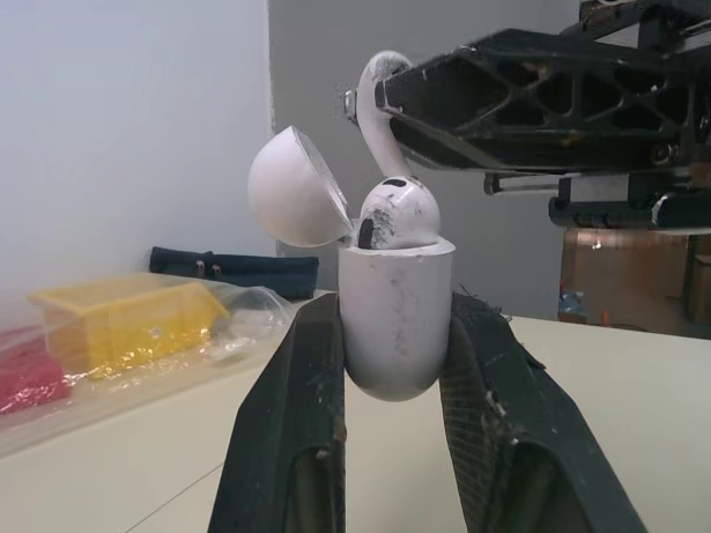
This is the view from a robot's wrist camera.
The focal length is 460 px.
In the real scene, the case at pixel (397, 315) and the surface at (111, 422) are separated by 37 centimetres, point to point.
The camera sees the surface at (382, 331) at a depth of 8 centimetres.
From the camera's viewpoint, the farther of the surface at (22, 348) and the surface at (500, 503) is the surface at (22, 348).
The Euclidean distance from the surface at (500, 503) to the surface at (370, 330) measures 3 centimetres.
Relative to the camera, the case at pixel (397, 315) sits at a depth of 8 centimetres.
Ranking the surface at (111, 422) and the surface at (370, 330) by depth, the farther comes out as the surface at (111, 422).
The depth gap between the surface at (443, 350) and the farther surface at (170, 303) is 40 centimetres.
